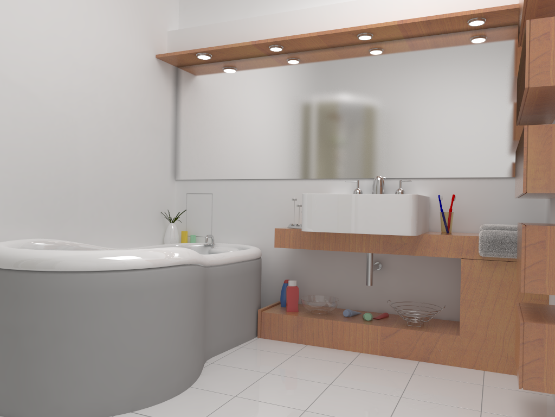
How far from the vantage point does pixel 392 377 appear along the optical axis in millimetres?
2413

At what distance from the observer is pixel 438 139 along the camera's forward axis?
9.76 ft

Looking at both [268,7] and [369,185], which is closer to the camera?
[369,185]

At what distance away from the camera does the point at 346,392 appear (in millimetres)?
2202

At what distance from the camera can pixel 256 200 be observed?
3.51 metres

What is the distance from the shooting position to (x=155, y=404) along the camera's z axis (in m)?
2.03

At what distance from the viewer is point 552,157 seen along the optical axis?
1.71 metres

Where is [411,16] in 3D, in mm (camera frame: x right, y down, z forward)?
(811, -1163, 2918)

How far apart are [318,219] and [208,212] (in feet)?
3.99

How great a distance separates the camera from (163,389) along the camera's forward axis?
2.06 meters

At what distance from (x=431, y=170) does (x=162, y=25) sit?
224 centimetres

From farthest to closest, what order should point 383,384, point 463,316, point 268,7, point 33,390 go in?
point 268,7
point 463,316
point 383,384
point 33,390

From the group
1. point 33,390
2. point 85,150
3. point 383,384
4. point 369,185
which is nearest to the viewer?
point 33,390

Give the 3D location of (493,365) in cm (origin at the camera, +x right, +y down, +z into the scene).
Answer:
(113, 82, 252)

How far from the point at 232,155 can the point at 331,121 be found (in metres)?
0.79

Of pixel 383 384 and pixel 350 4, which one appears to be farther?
pixel 350 4

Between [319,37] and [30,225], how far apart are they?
205 cm

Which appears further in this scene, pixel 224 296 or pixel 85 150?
pixel 85 150

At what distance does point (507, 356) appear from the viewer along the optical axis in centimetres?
249

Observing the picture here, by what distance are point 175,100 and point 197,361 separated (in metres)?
2.20

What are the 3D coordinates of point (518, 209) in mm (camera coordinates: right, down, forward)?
(1401, 8, 2795)

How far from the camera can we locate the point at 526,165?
5.72ft

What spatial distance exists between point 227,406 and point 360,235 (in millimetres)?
1248
